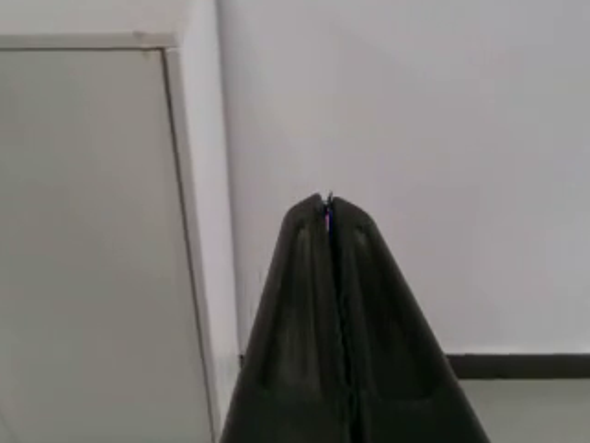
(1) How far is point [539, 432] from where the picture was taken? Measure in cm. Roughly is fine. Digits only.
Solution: 118
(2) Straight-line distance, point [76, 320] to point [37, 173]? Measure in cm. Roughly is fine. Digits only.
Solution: 23
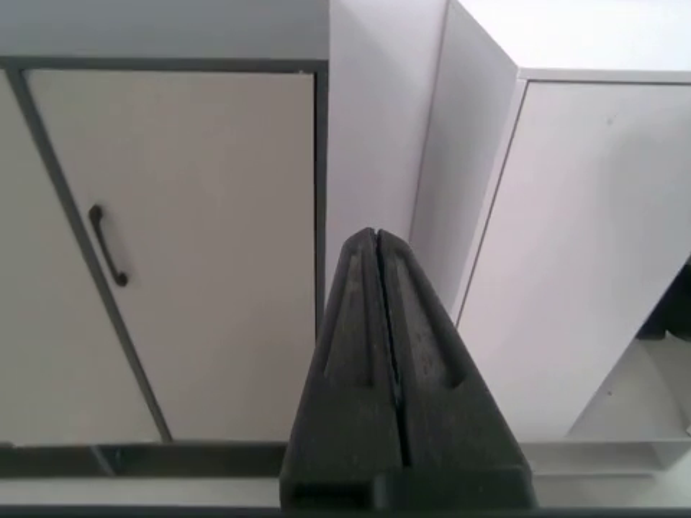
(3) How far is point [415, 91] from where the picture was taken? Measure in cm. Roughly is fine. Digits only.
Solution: 80
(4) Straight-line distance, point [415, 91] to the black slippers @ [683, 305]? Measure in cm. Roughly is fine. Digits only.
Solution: 63
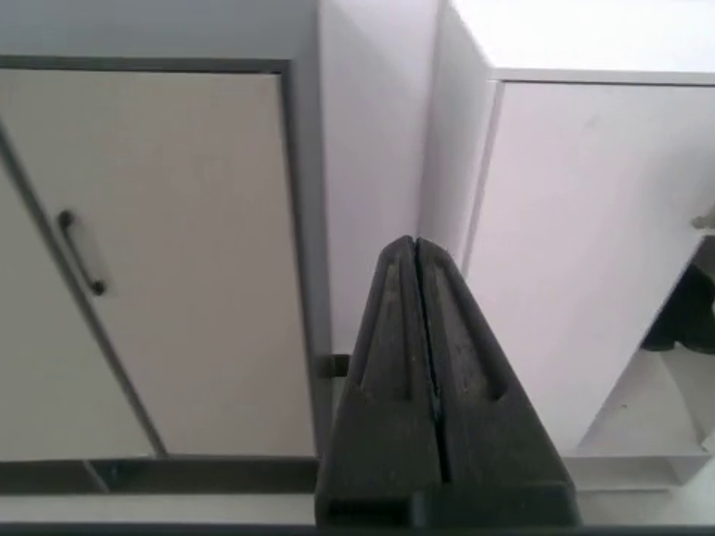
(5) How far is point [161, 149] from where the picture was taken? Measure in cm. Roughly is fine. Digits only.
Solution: 50
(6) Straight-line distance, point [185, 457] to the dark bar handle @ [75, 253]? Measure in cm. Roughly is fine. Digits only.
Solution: 51
